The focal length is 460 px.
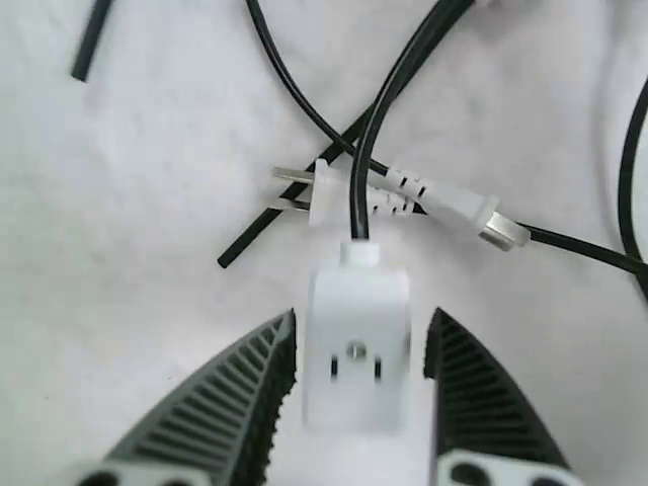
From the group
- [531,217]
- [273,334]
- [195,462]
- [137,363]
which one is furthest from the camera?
[137,363]

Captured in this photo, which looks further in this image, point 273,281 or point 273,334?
point 273,281

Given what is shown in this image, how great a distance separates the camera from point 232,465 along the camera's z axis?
0.080 m

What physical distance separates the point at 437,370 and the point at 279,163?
90 millimetres

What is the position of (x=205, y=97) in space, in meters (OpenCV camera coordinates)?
(-0.036, -0.047, 0.155)

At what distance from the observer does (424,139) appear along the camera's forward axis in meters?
0.159

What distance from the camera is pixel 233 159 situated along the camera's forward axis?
0.162 meters

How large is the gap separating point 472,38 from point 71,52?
0.423 ft

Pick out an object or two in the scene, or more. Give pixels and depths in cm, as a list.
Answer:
- white outlet socket (357, 345): 12.3 cm
- loose two-prong plug (322, 193): 16.2 cm

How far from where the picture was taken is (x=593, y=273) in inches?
6.96

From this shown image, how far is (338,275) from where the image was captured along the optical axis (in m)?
0.125

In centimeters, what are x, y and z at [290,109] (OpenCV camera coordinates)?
(-0.8, -4.3, 15.6)

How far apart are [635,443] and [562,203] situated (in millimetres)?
126

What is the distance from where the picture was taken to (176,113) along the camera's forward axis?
0.514 feet

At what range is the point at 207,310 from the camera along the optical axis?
185 mm

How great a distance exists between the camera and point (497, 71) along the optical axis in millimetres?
150

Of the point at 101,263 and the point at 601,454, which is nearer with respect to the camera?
the point at 101,263
